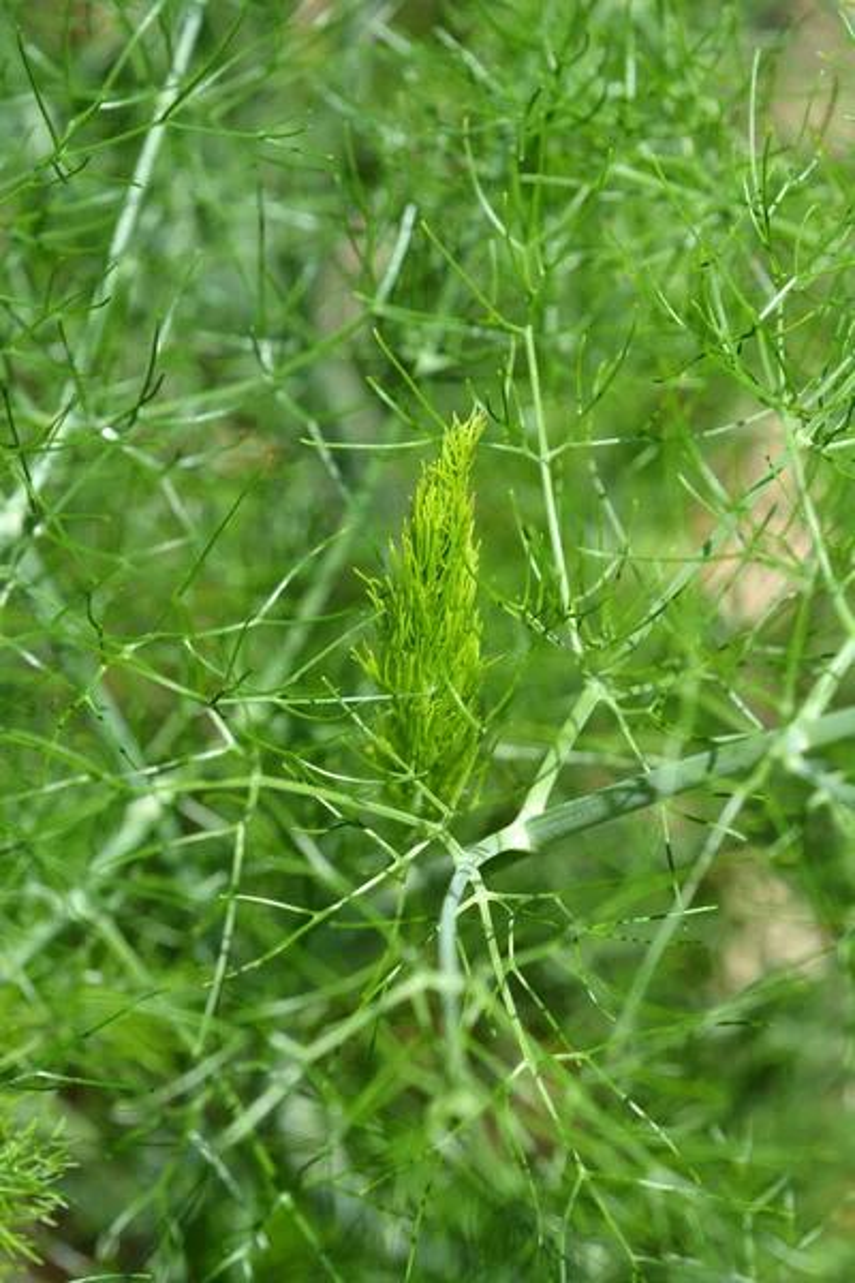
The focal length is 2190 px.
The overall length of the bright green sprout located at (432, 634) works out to 6.0 centimetres.
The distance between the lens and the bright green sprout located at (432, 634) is 34.5 centimetres.
